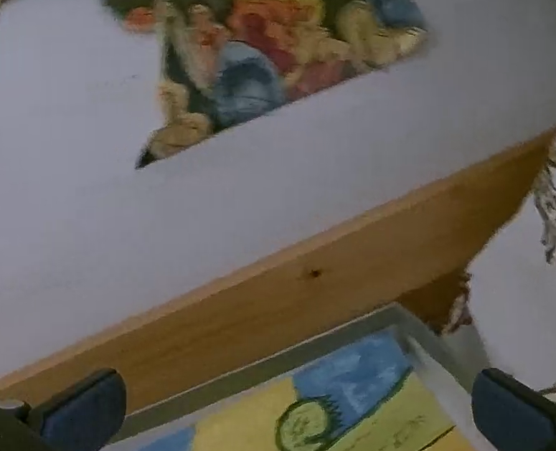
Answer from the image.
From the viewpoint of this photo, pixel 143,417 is 31 centimetres away.
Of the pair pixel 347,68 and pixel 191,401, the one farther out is pixel 347,68.
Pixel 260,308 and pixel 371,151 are 15 centimetres apart.
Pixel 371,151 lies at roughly 39 centimetres from the camera.
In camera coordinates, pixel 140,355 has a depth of 32 centimetres.
